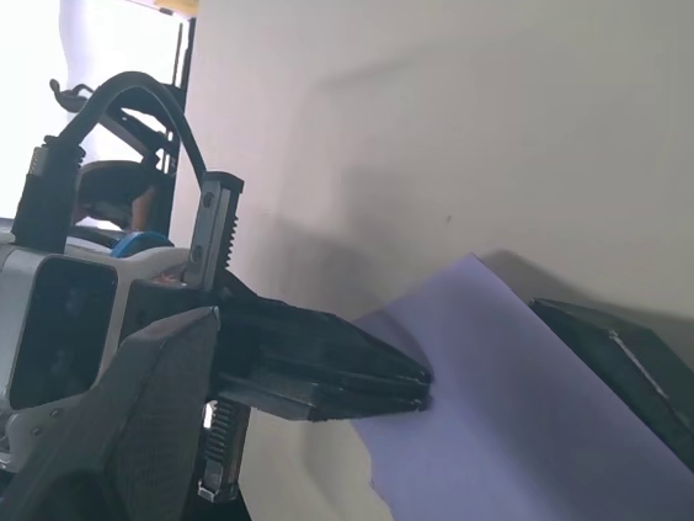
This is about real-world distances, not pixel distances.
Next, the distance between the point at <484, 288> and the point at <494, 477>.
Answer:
roughly 1.6 inches
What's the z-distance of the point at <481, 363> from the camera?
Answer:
roughly 4.2 inches
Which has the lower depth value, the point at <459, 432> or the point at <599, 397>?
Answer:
the point at <599, 397>
